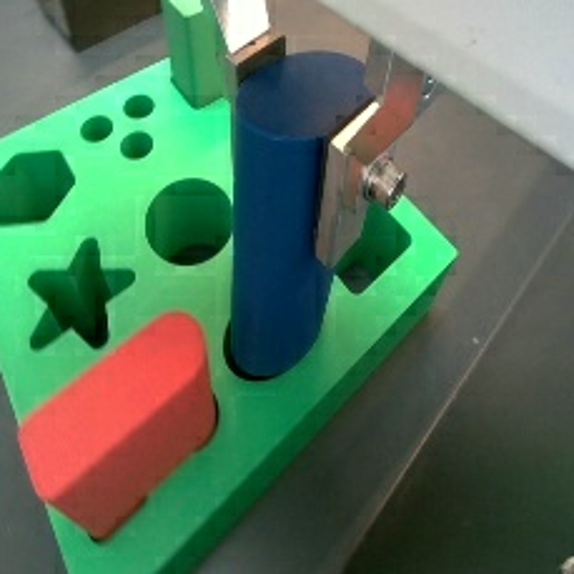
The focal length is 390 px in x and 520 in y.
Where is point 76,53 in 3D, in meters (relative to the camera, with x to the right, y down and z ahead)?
(-0.211, -0.175, 0.377)

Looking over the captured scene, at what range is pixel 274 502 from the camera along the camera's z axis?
0.700 ft

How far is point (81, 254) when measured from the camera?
0.22 metres

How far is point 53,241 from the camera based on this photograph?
0.705 ft

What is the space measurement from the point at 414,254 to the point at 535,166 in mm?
200

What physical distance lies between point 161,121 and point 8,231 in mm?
109

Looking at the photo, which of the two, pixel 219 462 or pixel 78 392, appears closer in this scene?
pixel 78 392

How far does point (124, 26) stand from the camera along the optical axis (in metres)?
0.40

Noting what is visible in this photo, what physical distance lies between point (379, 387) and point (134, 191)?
17.7 cm

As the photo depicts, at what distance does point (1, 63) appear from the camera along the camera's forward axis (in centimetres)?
36.1

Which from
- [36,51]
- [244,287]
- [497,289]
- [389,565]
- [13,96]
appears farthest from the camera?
[36,51]

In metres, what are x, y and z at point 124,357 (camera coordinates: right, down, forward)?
(-0.057, 0.018, 0.135)

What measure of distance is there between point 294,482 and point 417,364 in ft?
0.33

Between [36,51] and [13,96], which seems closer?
[13,96]

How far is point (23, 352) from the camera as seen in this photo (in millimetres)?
185

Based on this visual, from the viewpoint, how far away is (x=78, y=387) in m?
0.13

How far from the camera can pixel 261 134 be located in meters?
0.11

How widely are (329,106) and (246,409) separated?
0.11m

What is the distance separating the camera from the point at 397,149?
35.0cm

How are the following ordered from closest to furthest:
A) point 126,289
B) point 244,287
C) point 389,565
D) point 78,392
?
point 78,392 < point 244,287 < point 389,565 < point 126,289

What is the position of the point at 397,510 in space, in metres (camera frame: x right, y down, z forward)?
(0.058, 0.089, 0.211)

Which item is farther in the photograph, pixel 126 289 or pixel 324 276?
pixel 126 289

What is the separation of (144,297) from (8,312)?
6.8 centimetres
